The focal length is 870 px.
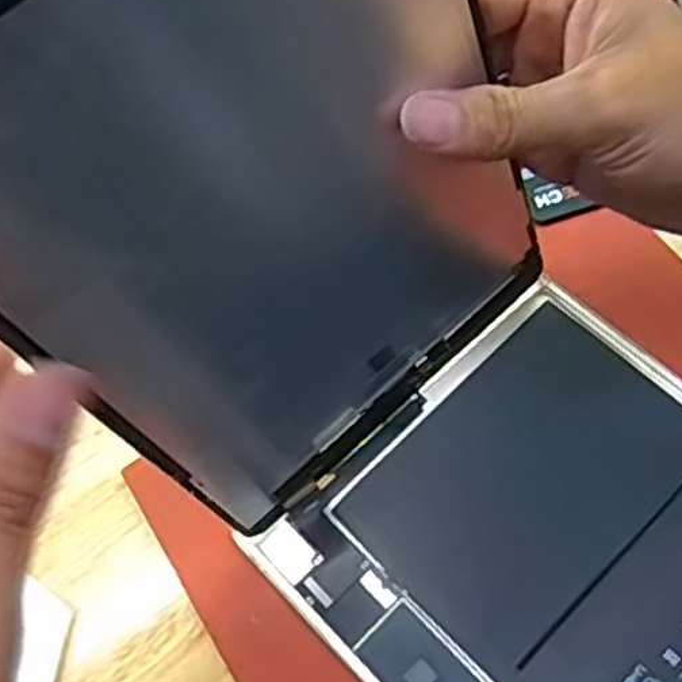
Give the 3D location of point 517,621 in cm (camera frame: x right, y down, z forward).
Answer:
(6.7, 10.4, 31.7)

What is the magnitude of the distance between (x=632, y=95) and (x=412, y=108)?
2.53 inches

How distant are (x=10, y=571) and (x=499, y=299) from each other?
22.1cm

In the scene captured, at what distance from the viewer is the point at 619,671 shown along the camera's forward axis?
0.299 m

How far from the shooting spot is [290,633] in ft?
1.078

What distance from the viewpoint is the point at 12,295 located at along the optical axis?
0.227m

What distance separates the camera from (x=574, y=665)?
0.304 metres

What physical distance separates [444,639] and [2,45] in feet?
0.777

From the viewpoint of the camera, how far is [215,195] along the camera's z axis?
253 mm

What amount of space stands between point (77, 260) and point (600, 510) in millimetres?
216

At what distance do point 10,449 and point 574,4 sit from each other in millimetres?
197

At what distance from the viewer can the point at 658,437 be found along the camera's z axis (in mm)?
340

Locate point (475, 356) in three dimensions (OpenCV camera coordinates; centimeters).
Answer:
(5.8, 0.7, 36.5)

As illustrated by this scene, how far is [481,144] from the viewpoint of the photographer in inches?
10.30

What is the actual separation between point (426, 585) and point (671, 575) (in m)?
0.092

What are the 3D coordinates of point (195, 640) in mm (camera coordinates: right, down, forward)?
(-54, 116, 347)

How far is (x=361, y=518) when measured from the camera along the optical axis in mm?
350

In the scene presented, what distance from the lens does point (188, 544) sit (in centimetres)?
35.6
